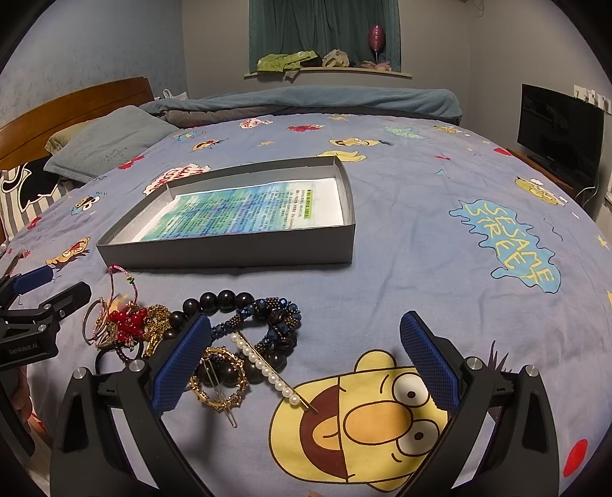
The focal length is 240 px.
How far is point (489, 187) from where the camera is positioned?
0.302 m

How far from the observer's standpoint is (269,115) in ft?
3.398

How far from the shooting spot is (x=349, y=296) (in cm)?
16.4

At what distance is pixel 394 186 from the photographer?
12.14 inches

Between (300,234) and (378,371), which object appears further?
(300,234)

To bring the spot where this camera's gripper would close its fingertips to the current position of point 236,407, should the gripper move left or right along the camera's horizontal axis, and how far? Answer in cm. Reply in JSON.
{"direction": "left", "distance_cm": 4.0}

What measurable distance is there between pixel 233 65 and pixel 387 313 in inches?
100.92

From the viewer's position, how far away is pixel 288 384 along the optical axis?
118mm

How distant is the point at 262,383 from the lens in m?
0.124

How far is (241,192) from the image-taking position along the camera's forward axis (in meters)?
0.337

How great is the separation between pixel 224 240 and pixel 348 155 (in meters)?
0.355

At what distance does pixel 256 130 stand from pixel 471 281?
2.691ft

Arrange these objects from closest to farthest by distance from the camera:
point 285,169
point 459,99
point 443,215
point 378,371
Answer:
point 378,371, point 443,215, point 285,169, point 459,99

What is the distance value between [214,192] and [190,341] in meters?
0.312

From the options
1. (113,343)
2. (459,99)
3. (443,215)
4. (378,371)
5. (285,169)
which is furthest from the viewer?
(459,99)

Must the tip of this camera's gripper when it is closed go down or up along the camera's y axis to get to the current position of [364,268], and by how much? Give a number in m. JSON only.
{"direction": "up", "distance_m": 0.022}

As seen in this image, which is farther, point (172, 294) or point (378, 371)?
point (172, 294)

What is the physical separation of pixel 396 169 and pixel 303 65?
2.126m

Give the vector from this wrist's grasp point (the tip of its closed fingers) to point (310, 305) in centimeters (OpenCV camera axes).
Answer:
(0.4, 0.1, 3.3)

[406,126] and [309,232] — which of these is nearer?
[309,232]

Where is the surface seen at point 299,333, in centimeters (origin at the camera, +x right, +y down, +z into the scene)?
(-0.2, 5.3, 14.5)

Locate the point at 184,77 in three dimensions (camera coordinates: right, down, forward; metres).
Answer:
(-1.222, -1.805, 1.707)

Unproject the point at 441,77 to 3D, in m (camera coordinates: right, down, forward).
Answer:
(1.357, -1.698, 1.519)

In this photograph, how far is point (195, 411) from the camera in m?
0.110

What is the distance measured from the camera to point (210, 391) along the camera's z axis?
0.121 m

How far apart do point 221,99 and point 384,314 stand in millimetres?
1360

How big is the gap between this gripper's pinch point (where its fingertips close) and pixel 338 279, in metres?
0.059
